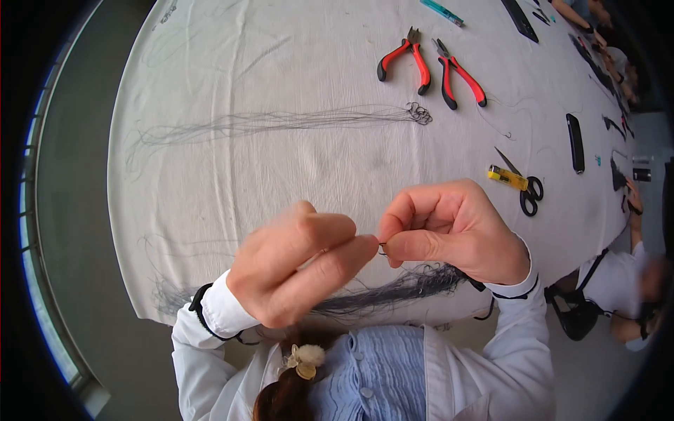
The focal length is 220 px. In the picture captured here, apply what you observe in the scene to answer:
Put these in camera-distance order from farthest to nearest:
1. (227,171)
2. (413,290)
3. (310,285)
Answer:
1. (413,290)
2. (227,171)
3. (310,285)

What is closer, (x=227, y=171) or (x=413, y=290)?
(x=227, y=171)

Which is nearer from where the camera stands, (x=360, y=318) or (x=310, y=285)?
(x=310, y=285)

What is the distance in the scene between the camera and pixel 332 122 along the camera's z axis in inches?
9.39

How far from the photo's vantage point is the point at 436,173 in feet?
0.830

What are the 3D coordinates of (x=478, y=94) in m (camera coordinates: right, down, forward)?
(0.185, -0.171, 0.239)

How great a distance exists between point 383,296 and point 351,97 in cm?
25.5

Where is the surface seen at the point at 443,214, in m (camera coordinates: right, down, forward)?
(0.060, 0.001, 0.131)

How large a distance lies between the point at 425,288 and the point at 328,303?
0.132 m

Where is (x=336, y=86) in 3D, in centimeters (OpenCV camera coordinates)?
(-1.8, -15.5, 23.2)

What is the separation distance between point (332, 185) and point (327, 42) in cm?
19.9

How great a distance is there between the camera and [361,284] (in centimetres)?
26.4

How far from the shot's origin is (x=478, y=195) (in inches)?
4.67

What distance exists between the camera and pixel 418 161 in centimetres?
25.0

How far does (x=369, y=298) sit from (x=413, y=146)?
201 millimetres

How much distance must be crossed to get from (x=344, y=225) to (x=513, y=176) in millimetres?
298

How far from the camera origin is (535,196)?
0.264m

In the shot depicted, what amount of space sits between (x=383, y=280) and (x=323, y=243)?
0.203 m

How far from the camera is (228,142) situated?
0.756ft

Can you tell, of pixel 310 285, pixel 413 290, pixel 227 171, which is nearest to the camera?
pixel 310 285

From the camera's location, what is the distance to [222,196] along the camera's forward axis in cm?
23.8

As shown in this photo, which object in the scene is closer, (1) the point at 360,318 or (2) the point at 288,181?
(2) the point at 288,181

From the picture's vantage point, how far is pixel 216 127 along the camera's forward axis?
226 mm
